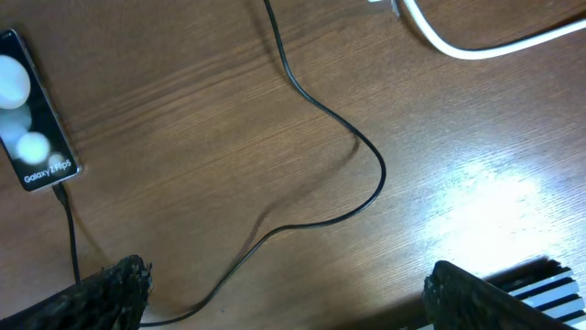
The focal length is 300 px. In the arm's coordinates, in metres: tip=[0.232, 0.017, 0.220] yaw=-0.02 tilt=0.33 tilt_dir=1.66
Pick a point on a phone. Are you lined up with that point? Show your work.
Phone: pixel (35, 143)
Where the gripper would land: (299, 175)
Error right in the picture: about -0.293 m
Error up in the picture: about 0.034 m
Picture right, in the arm's axes = (cos(yaw), sin(yaw)) = (cos(-0.02), sin(-0.02)) = (1.000, -0.020)
Picture up, in the arm's axes = (-sin(yaw), cos(yaw)) = (0.020, 1.000)
Move = error right * picture right + error up * picture up = -0.293 * (1.000, -0.020) + 0.034 * (0.020, 1.000) = (-0.292, 0.040) m
Goal = tip + move = (0.232, 0.017) + (-0.292, 0.040) = (-0.060, 0.057) m
Length of the move = sqrt((-0.292)^2 + 0.040^2) = 0.295 m
Lined up (within 0.02 m)? 0.295 >= 0.02, so no
